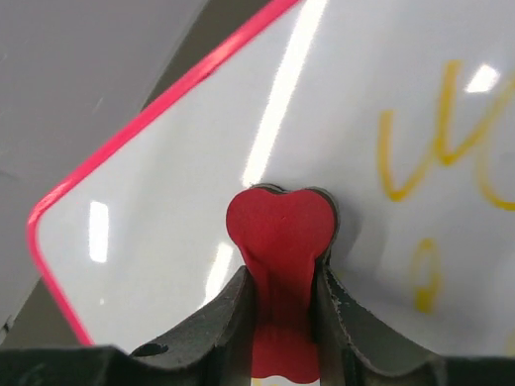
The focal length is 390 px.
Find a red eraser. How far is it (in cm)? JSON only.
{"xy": [281, 232], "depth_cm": 13.2}
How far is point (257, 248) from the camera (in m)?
0.133
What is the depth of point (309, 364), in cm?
13.9
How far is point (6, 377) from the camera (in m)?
0.032
